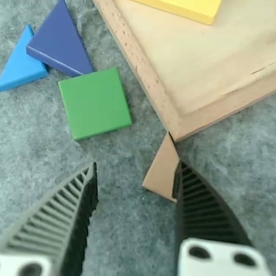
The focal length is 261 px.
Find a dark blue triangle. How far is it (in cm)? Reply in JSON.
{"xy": [59, 44], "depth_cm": 14.5}
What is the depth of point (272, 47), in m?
0.147
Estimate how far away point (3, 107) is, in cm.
14.9
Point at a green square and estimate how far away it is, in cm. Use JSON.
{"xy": [95, 103], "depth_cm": 13.1}
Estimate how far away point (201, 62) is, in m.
0.148
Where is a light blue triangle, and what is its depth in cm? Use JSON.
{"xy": [18, 64], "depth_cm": 14.8}
